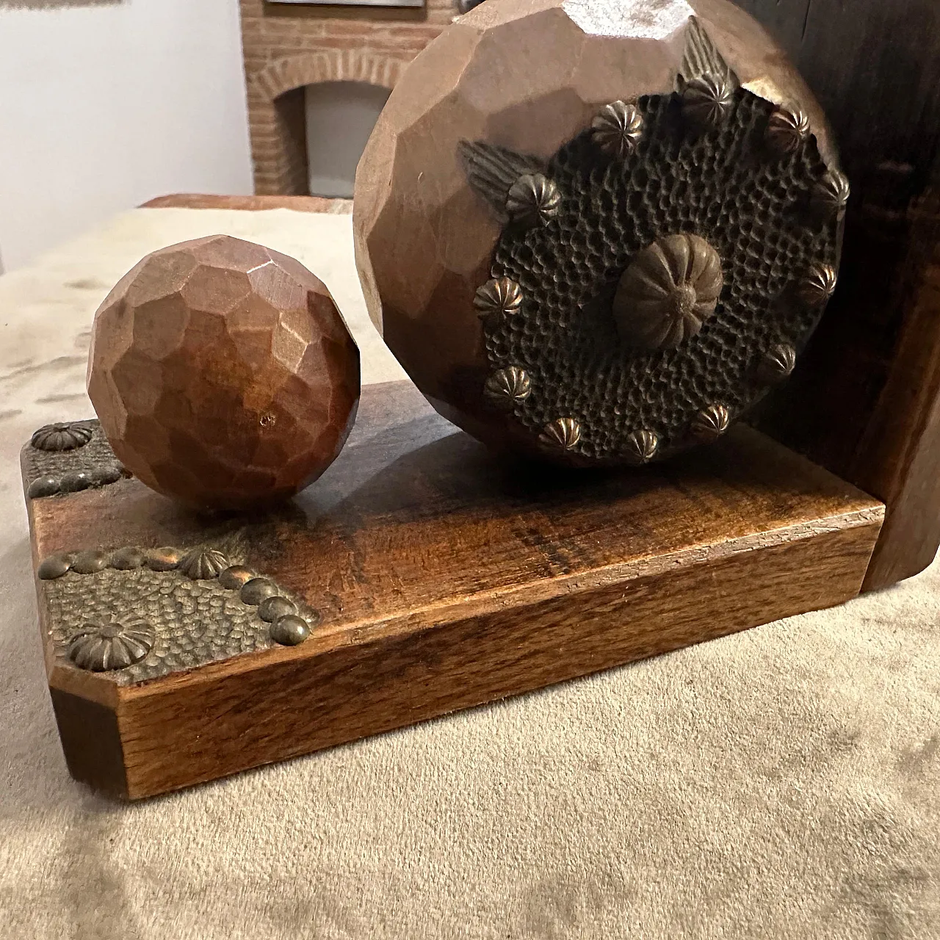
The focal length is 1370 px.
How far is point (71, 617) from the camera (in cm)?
24.9
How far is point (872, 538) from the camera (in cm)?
30.2
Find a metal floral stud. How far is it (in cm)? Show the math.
Pixel: (668, 291)
Opposite edges: (628, 341), (708, 244)
Apparent span = sqrt((708 - 628)^2 + (341 - 244)^2) = 126 px
True span ≈ 2.5 cm
Depth = focal length * true span / apparent span = 1370 * 2.5 / 126 = 27.2 cm
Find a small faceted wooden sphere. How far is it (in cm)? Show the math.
Pixel: (224, 374)
Opposite edges: (128, 272), (319, 474)
Apparent span = sqrt((319 - 128)^2 + (474 - 272)^2) = 278 px
True span ≈ 5.3 cm
Depth = focal length * true span / apparent span = 1370 * 5.3 / 278 = 26.1 cm
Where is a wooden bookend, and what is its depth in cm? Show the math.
Pixel: (405, 587)
Opposite edges: (49, 646), (878, 514)
Apparent span = sqrt((878 - 49)^2 + (646 - 514)^2) = 839 px
True span ≈ 16.6 cm
Depth = focal length * true span / apparent span = 1370 * 16.6 / 839 = 27.1 cm
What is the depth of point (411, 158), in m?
0.261
